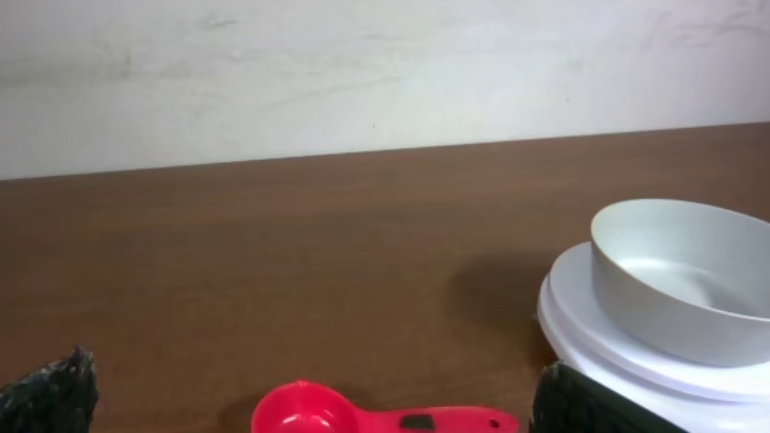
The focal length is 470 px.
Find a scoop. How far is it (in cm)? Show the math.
Location: (314, 430)
Endpoints: (252, 430), (516, 430)
Span in the image = 516 − 252 = 264 px
Actual span ≈ 14.9 cm
Depth = focal length × actual span / span in the image = 470 × 14.9 / 264 = 26.5 cm
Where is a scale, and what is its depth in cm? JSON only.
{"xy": [724, 401], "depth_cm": 25.2}
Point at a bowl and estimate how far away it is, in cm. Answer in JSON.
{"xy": [689, 275], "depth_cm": 31.5}
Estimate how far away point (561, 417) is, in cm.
8.9
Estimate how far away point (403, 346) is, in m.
0.328
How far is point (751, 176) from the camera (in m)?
0.530
